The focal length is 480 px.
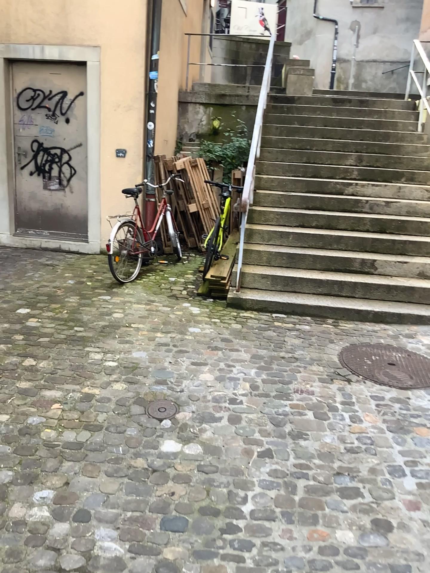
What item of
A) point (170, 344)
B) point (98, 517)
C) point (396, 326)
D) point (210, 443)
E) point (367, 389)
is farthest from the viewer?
point (396, 326)

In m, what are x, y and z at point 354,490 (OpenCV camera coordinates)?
(0.63, 0.95, 2.14)

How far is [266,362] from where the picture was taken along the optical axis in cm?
335

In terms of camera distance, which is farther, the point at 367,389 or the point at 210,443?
the point at 367,389

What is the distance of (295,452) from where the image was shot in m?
2.39

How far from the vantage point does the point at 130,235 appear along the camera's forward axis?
4883 mm

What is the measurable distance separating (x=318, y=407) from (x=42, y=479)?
155 cm

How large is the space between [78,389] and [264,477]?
1263 mm

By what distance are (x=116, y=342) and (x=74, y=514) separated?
5.44ft

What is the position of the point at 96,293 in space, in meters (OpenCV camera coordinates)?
(-1.12, 0.12, 4.53)

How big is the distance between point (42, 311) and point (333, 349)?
7.91 ft

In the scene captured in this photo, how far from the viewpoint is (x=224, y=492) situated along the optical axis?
2.11m

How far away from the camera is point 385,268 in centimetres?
469

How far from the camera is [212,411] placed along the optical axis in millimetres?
2715

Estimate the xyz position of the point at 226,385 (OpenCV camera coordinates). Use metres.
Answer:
(0.08, 0.66, 3.00)

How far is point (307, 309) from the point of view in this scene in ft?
14.4

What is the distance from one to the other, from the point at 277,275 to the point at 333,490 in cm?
272

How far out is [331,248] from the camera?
4.96 meters

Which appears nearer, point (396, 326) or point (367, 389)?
point (367, 389)

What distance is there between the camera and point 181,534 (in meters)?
1.88

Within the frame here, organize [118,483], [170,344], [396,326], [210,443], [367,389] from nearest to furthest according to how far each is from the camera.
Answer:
[118,483] → [210,443] → [367,389] → [170,344] → [396,326]

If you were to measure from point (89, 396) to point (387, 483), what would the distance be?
1667 mm
